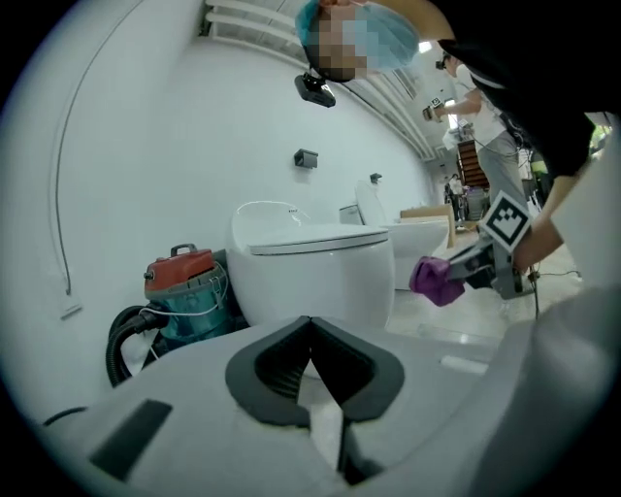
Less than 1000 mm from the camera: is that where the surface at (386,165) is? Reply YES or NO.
NO
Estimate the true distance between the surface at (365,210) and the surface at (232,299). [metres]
roughly 1.014 m
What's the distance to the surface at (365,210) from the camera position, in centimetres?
roughly 103.8 cm
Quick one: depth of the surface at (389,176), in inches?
roughly 85.3 in
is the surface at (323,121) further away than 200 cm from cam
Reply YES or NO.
NO
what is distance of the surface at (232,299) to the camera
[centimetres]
roughly 57.5 cm
